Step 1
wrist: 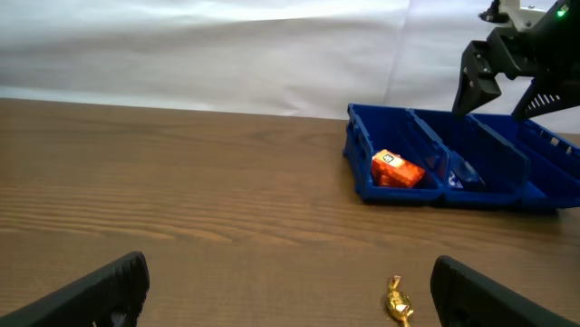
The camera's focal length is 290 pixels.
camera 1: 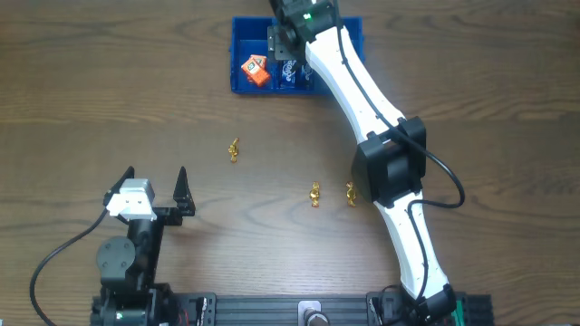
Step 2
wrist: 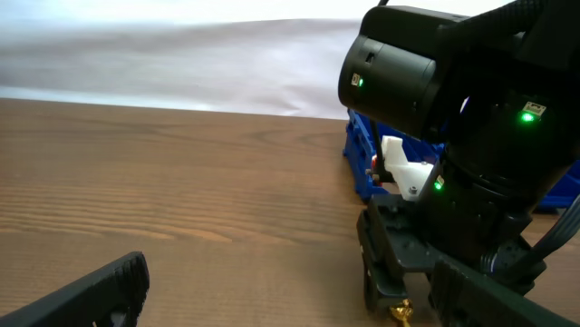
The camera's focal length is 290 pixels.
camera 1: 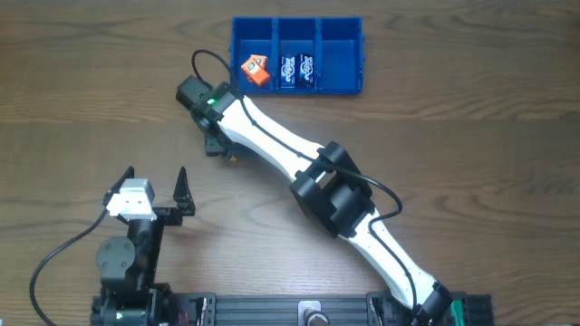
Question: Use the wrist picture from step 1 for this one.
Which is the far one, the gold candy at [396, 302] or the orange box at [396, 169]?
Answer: The orange box.

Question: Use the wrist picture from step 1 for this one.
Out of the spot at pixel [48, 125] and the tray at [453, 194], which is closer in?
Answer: The tray at [453, 194].

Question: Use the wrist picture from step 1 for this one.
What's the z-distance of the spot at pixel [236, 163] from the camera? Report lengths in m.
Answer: 0.451 metres.

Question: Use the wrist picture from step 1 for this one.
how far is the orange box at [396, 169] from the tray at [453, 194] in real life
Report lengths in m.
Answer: 0.073 metres.

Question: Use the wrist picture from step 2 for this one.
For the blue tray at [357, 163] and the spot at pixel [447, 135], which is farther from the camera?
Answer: The blue tray at [357, 163].

